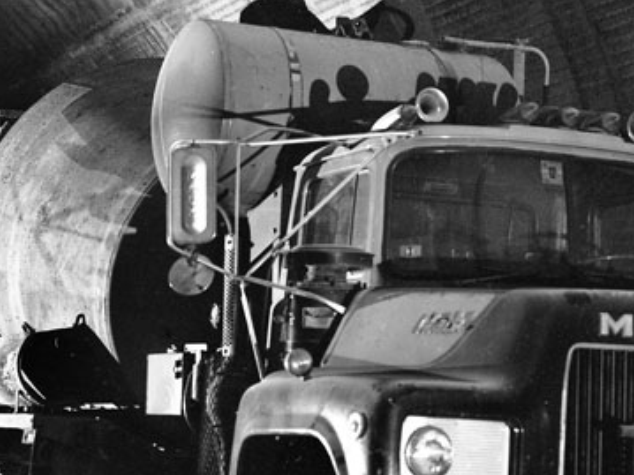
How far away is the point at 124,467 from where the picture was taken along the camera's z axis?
9.13 meters

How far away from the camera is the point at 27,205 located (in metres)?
10.6

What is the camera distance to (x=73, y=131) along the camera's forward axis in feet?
34.6

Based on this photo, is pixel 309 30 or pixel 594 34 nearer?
pixel 309 30

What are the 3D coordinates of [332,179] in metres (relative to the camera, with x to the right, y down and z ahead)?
(0.07, -0.26, 7.51)

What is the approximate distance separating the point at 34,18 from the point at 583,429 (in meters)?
12.2

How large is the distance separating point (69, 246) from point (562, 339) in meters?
4.35

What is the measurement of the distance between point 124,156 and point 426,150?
10.4 feet

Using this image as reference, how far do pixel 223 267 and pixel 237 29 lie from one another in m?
1.16

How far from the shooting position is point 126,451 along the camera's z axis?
9.14 m

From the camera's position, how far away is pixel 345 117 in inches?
320

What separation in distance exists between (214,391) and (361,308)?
1065 millimetres

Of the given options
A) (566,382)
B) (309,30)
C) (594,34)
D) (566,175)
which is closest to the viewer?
(566,382)

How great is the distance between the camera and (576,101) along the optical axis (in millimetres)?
11208

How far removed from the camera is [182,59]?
836 cm

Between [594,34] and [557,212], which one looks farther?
[594,34]

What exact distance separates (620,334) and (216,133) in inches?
99.4

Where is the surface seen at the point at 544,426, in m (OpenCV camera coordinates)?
(0.82, 0.68, 6.11)

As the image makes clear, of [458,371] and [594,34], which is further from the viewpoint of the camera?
[594,34]

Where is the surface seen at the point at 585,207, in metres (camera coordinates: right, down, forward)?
(1.15, -0.13, 7.28)

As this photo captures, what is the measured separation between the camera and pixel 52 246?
1009 centimetres

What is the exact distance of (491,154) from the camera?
7176 millimetres

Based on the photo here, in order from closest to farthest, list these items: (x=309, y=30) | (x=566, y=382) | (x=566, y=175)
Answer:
1. (x=566, y=382)
2. (x=566, y=175)
3. (x=309, y=30)
